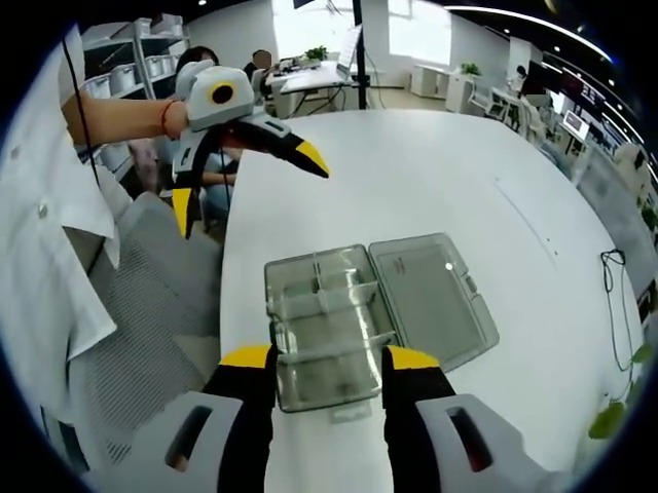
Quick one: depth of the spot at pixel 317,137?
Roughly 52.7 cm.
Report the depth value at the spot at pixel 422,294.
Estimated at 22.4 cm.
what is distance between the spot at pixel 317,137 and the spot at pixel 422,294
48.6 cm or so.
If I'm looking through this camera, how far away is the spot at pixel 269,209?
36.1 cm from the camera.
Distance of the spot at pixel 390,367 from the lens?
Approximately 8.5 cm.
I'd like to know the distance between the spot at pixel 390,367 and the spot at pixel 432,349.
approx 13.5 cm
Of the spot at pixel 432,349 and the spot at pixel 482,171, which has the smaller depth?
The spot at pixel 432,349 is closest.
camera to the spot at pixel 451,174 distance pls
It's 39.9 cm away.
